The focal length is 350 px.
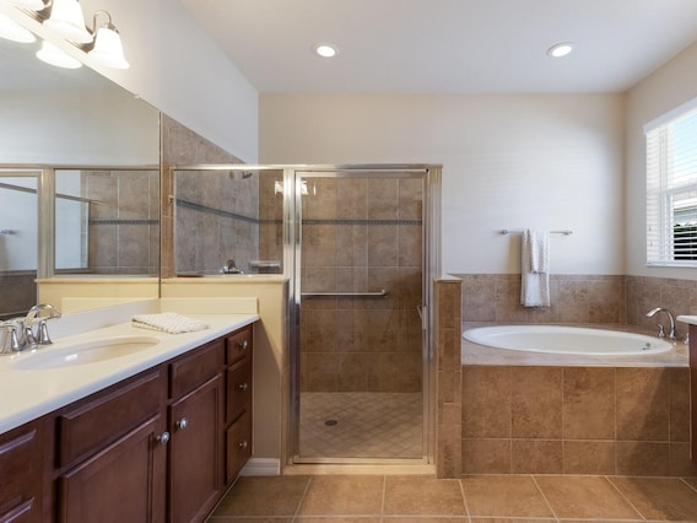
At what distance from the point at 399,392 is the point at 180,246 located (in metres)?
1.70

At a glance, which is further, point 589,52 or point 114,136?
point 589,52

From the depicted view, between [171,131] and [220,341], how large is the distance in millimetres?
1194

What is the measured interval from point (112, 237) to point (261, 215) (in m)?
0.79

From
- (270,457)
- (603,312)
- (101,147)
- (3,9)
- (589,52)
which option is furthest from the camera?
(603,312)

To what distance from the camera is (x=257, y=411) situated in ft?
6.45

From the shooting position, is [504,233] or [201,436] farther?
[504,233]

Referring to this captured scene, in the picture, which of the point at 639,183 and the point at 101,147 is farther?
the point at 639,183

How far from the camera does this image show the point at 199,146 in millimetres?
2218

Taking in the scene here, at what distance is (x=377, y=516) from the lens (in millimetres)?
1599

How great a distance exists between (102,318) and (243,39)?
6.25ft

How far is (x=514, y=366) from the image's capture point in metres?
1.88

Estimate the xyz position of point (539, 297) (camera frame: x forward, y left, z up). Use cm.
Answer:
(288, -161, -30)

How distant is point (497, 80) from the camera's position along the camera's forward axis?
277cm

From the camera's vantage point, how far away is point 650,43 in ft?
7.39

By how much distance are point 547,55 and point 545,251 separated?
1452 millimetres

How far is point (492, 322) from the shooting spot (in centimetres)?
298

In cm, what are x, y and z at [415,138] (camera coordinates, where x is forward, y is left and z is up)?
(305, -59, 108)

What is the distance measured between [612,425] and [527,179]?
6.43 ft

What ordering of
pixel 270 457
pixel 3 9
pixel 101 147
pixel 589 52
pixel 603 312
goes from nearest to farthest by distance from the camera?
pixel 3 9
pixel 101 147
pixel 270 457
pixel 589 52
pixel 603 312

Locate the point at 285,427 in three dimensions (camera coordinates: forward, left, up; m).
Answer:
(1.99, 0.35, -0.93)

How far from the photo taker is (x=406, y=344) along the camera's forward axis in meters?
2.31

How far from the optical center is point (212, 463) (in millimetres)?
1506
